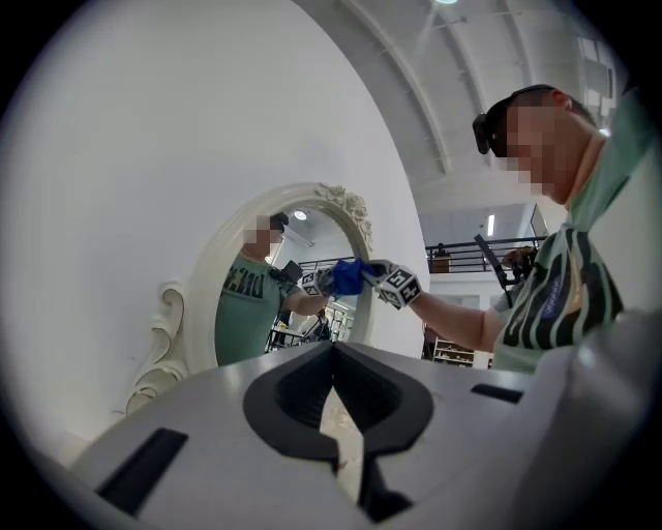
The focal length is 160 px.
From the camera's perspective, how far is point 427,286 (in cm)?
170.8

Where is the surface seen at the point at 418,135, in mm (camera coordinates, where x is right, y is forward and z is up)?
(2422, 3274, 3659)

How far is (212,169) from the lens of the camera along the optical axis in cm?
21.6

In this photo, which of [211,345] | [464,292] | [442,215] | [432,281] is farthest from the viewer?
[442,215]

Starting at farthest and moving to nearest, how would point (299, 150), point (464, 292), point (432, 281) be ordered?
point (432, 281)
point (464, 292)
point (299, 150)

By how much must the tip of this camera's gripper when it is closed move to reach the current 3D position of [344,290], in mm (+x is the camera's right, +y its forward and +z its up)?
(34, 374, -24)

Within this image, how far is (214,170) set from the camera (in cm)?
21.9

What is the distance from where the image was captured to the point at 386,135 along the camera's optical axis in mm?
1066

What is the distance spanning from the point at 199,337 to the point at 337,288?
37.8cm

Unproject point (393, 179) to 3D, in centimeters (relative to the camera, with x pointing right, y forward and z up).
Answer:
(44.2, 99.2, 61.7)

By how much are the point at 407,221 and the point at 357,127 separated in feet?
2.475

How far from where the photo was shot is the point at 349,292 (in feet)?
1.592

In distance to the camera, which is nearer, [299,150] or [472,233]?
[299,150]

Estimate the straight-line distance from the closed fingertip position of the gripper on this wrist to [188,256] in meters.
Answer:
0.255

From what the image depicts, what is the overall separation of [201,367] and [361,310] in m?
0.494

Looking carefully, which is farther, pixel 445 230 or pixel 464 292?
pixel 445 230

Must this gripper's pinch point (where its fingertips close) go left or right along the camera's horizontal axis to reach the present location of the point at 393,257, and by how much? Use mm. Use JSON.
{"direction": "right", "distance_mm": 330}

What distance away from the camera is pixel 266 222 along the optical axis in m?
0.283

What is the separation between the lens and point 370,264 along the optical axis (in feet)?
1.582

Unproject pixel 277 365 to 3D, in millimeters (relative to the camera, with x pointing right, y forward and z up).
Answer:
(-28, 71, -52)

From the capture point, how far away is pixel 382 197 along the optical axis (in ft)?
2.527

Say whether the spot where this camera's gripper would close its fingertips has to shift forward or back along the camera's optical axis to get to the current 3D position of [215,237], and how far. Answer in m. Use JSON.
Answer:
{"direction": "forward", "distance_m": 0.109}

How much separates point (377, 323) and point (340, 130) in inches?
32.33

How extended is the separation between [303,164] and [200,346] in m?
0.458

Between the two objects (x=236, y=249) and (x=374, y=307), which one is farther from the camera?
(x=374, y=307)

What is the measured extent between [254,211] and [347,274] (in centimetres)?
30.8

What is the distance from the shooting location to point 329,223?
471 mm
